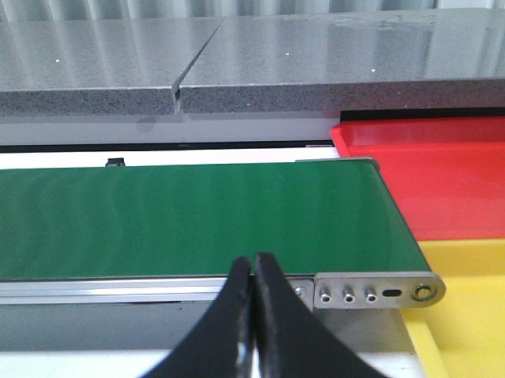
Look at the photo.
<question>lateral offset of the yellow tray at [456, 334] from the gripper fingers in metres?</question>
<answer>Right: 0.146 m.</answer>
<question>As the gripper's camera sees it, which way, up or down, to aim at the yellow tray?</question>
<answer>Down.</answer>
<question>Estimate the camera's range to the yellow tray. Measure in metres.</question>
<answer>0.285 m.</answer>
